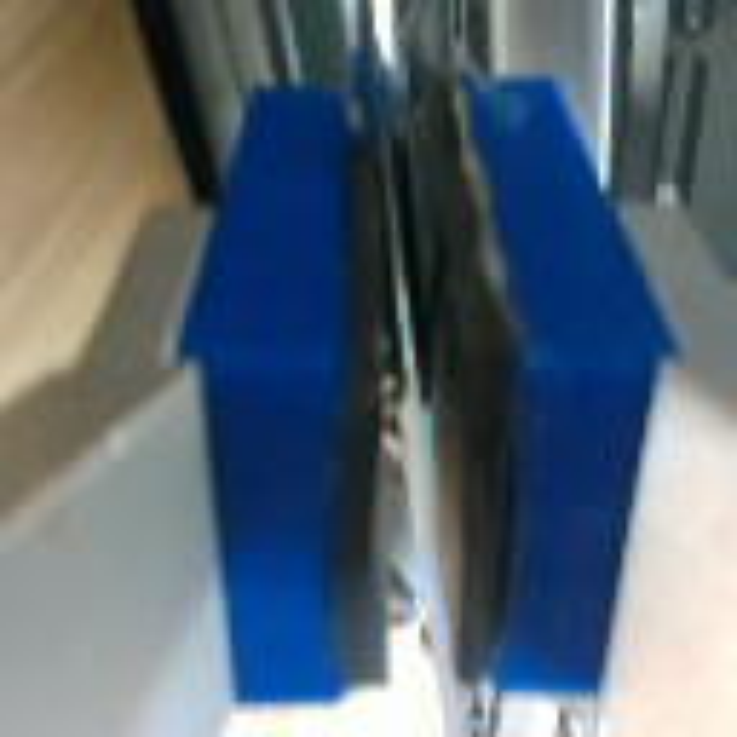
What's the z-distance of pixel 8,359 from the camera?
~168 millimetres
